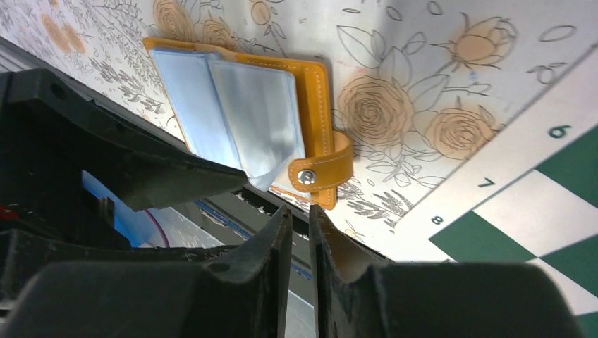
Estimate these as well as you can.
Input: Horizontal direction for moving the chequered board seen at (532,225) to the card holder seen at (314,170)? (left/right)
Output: left
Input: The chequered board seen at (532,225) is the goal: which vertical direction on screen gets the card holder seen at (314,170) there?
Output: down
